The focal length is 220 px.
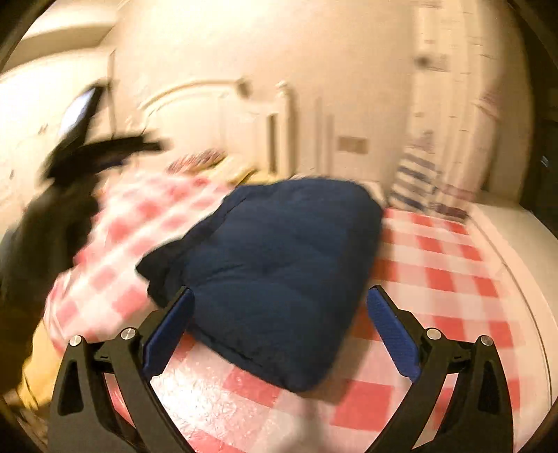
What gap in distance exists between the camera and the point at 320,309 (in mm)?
163

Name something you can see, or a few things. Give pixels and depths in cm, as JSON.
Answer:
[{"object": "navy jacket", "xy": [279, 258], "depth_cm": 20.2}, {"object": "checked bedcover", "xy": [453, 272], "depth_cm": 29.6}]

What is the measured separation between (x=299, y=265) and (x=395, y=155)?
114.3 centimetres

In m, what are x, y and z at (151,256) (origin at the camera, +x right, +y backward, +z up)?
(-0.152, -0.221, -0.031)

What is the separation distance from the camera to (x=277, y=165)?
1.254m

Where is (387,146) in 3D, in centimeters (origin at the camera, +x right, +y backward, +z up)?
(59.7, -102.5, 46.8)

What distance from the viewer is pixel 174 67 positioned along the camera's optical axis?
112.4cm

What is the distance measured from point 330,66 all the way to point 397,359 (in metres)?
1.277

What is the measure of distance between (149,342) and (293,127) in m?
1.258

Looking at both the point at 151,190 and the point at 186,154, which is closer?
the point at 151,190

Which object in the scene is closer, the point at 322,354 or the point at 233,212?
the point at 322,354

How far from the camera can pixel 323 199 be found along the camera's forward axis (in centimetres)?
29.8

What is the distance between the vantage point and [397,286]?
28.7 centimetres

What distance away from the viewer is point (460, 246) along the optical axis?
0.360m

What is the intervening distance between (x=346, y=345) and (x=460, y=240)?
0.406 m

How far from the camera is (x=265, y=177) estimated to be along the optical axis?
1.207 m

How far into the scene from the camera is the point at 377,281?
30.2 cm

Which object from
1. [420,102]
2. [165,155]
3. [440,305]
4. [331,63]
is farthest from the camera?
[165,155]
